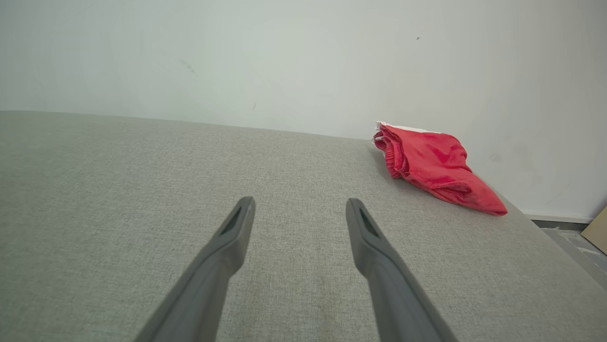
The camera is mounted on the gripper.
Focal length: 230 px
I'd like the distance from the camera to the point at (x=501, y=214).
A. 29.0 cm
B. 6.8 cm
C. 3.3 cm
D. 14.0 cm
A
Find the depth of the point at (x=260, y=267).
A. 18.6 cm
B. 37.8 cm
A
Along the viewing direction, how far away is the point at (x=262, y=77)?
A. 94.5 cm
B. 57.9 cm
B
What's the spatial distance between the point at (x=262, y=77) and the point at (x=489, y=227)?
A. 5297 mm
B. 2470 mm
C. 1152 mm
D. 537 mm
D
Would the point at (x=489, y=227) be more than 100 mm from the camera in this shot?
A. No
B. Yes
B
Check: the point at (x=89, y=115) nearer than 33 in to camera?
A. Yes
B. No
A
